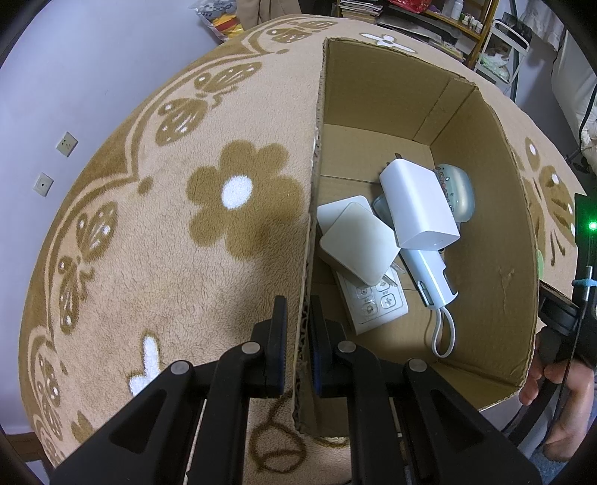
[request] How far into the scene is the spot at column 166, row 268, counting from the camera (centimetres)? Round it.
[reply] 19 cm
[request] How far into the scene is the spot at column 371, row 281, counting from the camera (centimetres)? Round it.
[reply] 15 cm
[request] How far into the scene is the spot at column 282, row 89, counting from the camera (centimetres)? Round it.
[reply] 24 cm
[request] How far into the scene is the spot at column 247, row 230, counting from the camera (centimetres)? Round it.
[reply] 20 cm
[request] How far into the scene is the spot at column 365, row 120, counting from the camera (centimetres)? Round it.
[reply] 21 cm
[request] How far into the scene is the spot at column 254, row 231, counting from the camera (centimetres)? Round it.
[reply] 19 cm
